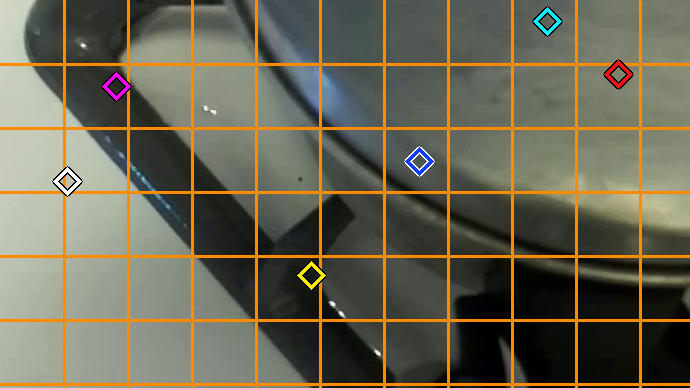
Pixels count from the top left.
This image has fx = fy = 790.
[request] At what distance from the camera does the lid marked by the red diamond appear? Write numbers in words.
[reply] thirteen centimetres
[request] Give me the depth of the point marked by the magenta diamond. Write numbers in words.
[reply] twenty-five centimetres
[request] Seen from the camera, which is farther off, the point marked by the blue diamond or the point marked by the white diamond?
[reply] the point marked by the white diamond
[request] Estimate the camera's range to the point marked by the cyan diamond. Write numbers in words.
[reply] fourteen centimetres
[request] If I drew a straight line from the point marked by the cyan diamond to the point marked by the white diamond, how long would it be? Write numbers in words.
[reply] sixteen centimetres
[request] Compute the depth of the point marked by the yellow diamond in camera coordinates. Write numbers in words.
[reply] twenty-two centimetres
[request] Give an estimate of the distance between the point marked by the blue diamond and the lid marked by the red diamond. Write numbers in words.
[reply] four centimetres
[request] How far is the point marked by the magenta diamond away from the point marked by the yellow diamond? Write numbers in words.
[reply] nine centimetres
